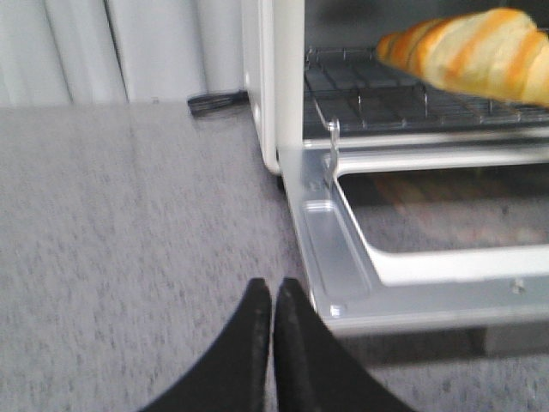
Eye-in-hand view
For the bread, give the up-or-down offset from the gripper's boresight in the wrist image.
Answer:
up by 5.8 cm
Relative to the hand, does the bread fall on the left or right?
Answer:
right
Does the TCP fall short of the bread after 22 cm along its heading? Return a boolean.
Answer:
false
